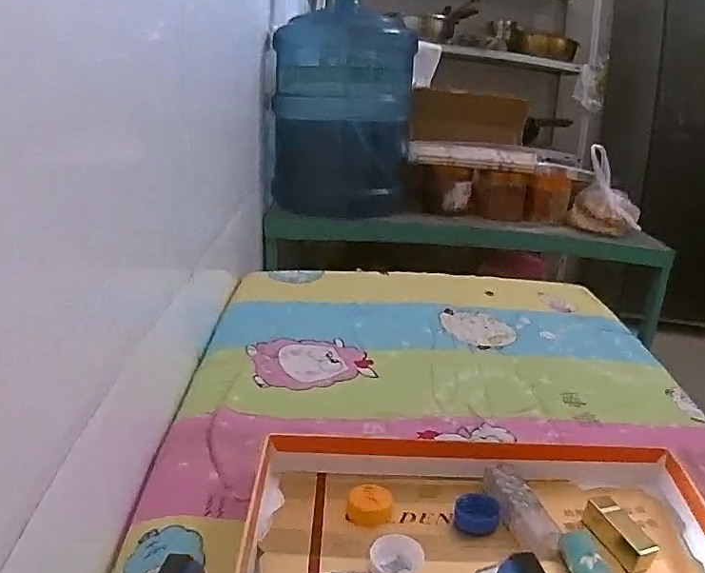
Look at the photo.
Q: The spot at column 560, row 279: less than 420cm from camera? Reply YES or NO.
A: YES
